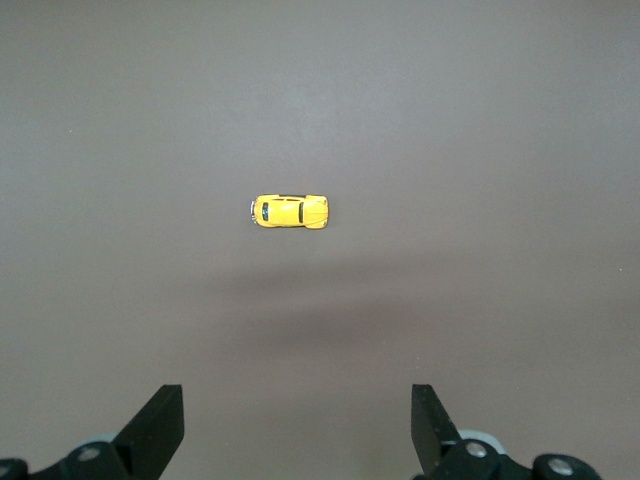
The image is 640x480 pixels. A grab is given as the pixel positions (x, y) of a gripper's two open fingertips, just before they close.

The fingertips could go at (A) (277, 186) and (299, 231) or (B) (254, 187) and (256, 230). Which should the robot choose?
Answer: A

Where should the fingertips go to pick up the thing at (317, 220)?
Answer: [[288, 188], [289, 231]]

